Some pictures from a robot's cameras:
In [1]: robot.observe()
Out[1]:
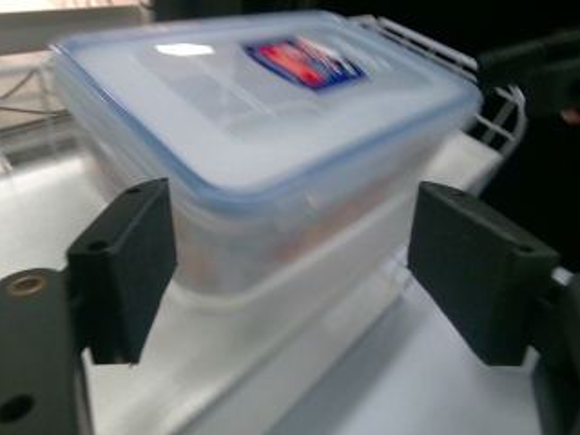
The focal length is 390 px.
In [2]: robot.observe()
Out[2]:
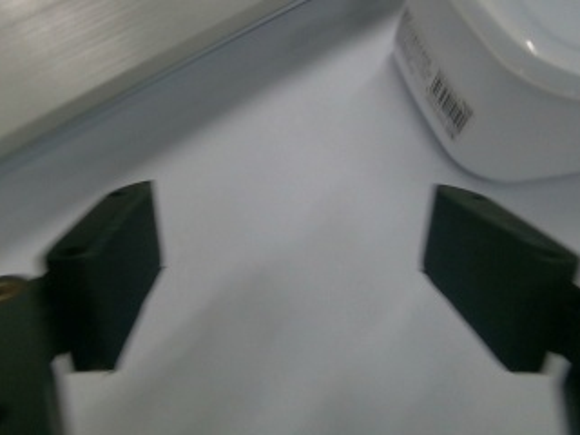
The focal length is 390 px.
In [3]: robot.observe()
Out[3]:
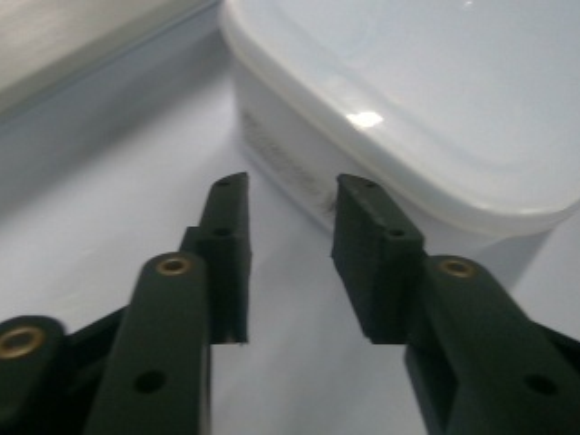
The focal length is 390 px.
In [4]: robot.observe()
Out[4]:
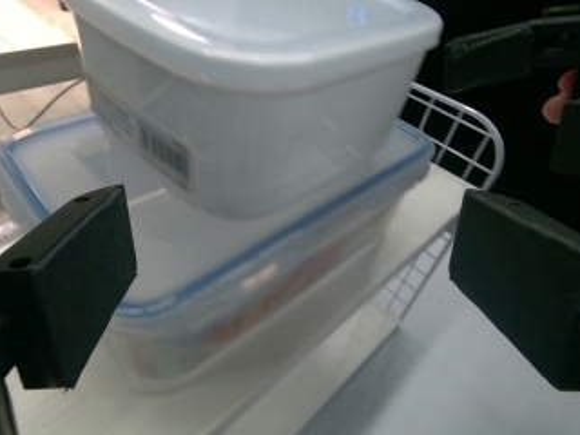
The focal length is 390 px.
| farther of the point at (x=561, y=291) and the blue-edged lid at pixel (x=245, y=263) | The blue-edged lid at pixel (x=245, y=263) |
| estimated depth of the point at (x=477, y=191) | 9.5cm |
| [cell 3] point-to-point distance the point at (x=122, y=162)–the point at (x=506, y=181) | 13.3cm |
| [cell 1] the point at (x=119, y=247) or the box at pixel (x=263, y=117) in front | The point at (x=119, y=247) |
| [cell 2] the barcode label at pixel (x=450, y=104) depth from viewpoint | 16.0cm |
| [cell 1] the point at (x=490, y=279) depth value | 8.2cm |
